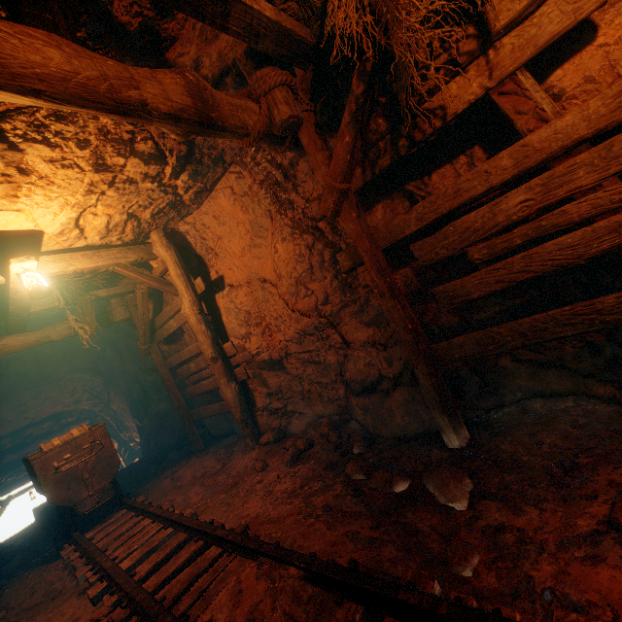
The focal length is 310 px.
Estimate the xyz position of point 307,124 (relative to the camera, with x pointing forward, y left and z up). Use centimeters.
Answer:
(320, 4, 192)

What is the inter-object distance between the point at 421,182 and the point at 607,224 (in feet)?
5.29

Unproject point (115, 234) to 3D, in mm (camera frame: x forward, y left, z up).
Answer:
(5188, 3267, 1273)

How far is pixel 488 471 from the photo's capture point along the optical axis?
268cm

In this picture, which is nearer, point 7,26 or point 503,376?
point 7,26

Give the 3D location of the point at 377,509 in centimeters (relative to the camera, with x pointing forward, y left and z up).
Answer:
(271, -58, -173)

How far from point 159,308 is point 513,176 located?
732 centimetres

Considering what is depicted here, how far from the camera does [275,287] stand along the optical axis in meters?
5.09

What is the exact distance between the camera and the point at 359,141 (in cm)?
288

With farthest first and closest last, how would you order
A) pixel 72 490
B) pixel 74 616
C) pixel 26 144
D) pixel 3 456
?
pixel 3 456 → pixel 72 490 → pixel 74 616 → pixel 26 144

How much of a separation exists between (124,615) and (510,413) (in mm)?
4013

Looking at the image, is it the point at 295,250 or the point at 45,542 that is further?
the point at 45,542

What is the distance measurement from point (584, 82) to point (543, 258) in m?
1.25

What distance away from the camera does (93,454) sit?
16.4 feet

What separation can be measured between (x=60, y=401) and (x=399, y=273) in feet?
46.5

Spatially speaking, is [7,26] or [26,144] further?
[26,144]

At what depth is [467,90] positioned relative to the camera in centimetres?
247

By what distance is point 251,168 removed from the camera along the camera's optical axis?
471cm

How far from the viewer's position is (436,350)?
3217 millimetres

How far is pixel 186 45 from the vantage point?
2824 mm

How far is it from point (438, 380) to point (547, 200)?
5.97 feet

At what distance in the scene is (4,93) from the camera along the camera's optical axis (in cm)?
173

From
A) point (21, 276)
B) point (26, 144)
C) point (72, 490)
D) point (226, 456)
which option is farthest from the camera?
point (226, 456)
